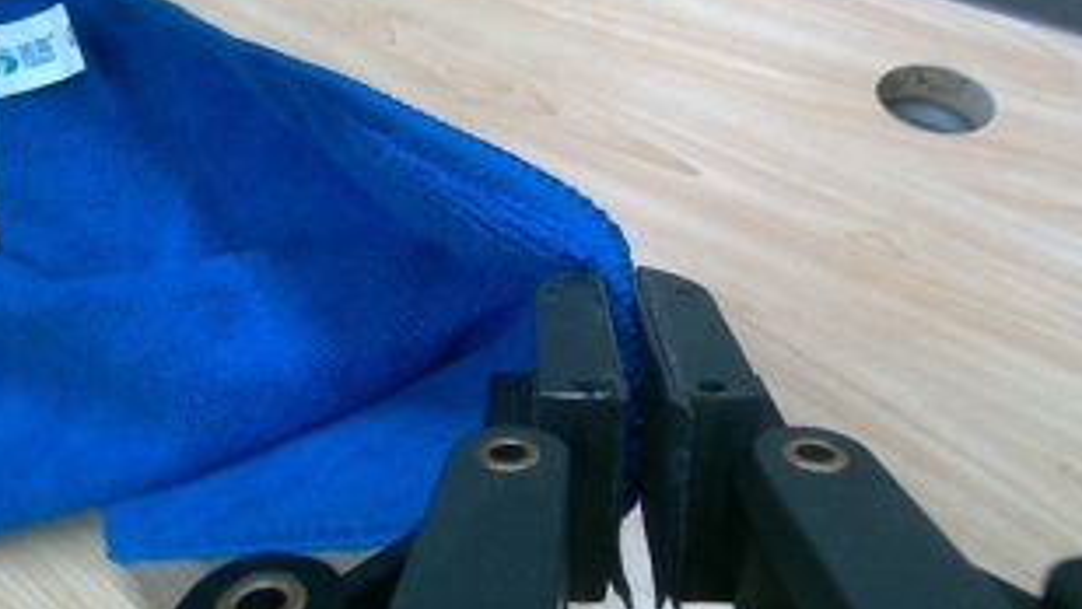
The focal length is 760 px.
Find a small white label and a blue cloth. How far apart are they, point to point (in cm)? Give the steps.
Small white label: pixel (26, 47), depth ≈ 23.3 cm
Blue cloth: pixel (218, 344), depth ≈ 22.7 cm
Gap across the image ≈ 11.1 cm
Depth gap = 23.3 − 22.7 = 0.6 cm
Distance = √(gap across the image² + depth gap²) = √(11.1² + 0.6²) = 11.1 cm
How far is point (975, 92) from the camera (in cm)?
33.8
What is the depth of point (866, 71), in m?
0.351
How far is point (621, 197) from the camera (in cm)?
30.3
